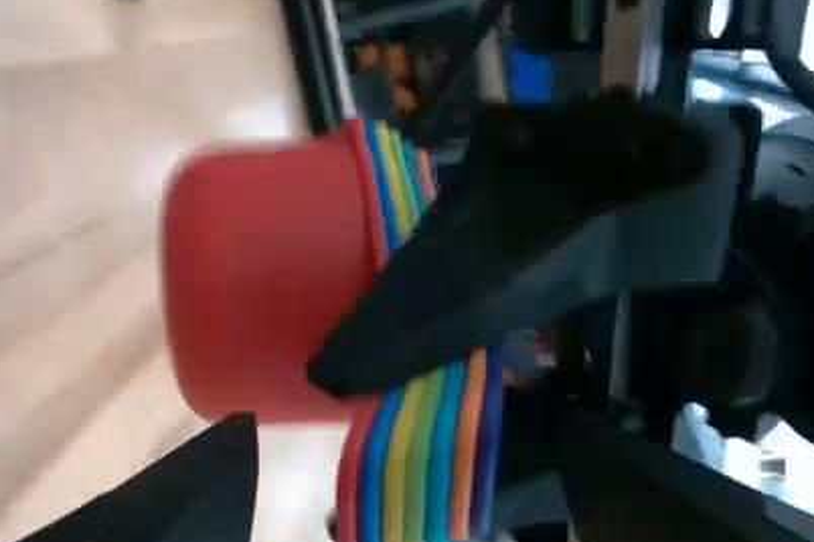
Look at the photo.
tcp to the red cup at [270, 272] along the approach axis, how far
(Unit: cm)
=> Close to 3.4 centimeters.
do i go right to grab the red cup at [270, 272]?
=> nope
